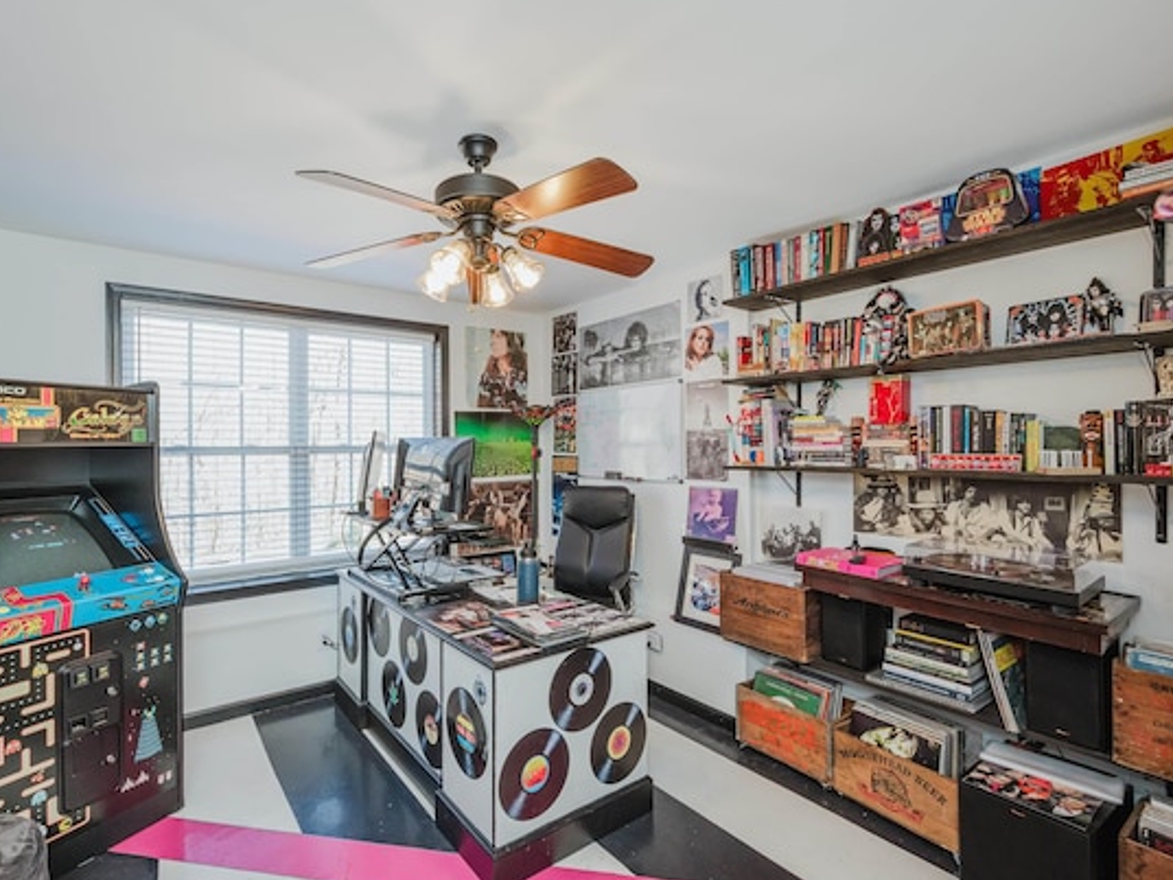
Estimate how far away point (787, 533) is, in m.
3.025
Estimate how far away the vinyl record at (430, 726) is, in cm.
245.1
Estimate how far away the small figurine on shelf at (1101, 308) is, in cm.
201.2
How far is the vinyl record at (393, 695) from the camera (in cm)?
278.1
